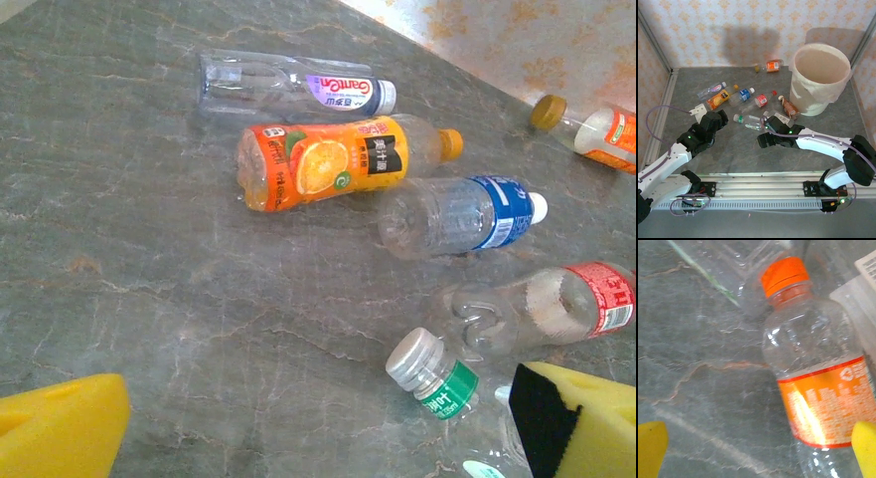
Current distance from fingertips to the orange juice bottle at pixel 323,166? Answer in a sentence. It measures 0.21 m.
